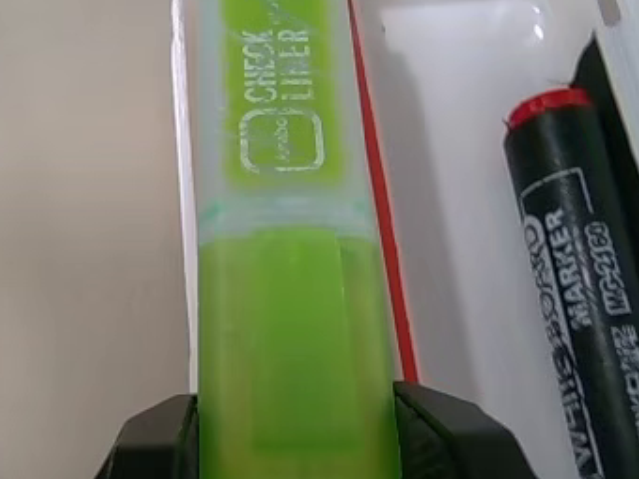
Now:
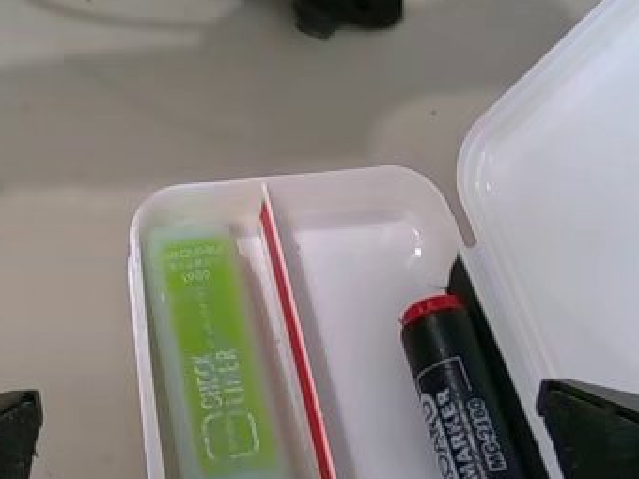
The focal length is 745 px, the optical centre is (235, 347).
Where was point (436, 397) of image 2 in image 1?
[545, 220]
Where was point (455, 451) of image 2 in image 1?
[564, 288]
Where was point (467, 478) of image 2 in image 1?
[576, 321]
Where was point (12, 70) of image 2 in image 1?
out of view
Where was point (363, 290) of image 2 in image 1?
[462, 85]
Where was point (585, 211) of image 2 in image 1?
out of view
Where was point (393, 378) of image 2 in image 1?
[491, 205]
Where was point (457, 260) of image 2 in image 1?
[591, 42]
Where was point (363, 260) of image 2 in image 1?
[465, 47]
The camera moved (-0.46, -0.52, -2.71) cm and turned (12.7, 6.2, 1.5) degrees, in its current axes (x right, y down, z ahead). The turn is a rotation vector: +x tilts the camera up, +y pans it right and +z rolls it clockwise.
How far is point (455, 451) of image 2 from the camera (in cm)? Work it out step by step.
Same point in image 1: (564, 288)
Lens distortion: small
Without the rotation = (564, 288) rotated by (-12.7, -6.2, -1.5) degrees = (474, 446)
Parallax in x = 474 - 455 = 19 px
Pixels from centre = 474 - 235 = 239 px
Depth = (focal length × move right - pixels from centre × move ahead) / parallax = (745 × (-0.46) - 239 × (-2.71)) / 19 = (-342.7 - (-647.69)) / 19 = 304.99 / 19 = 16.1 cm
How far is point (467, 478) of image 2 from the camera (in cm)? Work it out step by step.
Same point in image 1: (576, 321)
Lens distortion: small
Without the rotation = (576, 321) rotated by (-12.7, -6.2, -1.5) degrees = (488, 478)
Parallax in x = 488 - 467 = 21 px
Pixels from centre = 488 - 235 = 253 px
Depth = (focal length × move right - pixels from centre × move ahead) / parallax = (745 × (-0.46) - 253 × (-2.71)) / 21 = (-342.7 - (-685.63)) / 21 = 342.93 / 21 = 16.3 cm
